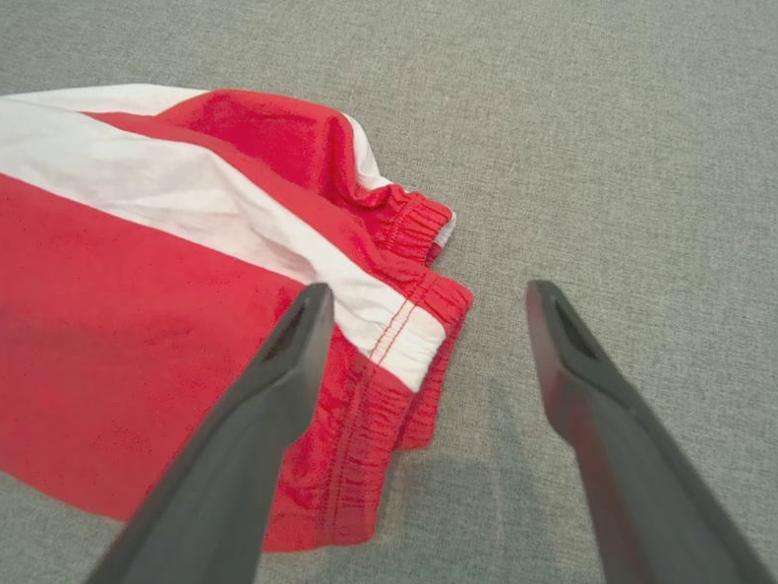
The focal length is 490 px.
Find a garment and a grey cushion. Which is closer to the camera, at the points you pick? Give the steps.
Garment: pixel (59, 244), depth ≈ 18.0 cm
Grey cushion: pixel (719, 146), depth ≈ 24.2 cm
Depths: 18.0 < 24.2
Answer: garment
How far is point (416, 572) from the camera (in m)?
0.180
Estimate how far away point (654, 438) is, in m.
0.069
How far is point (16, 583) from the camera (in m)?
0.184
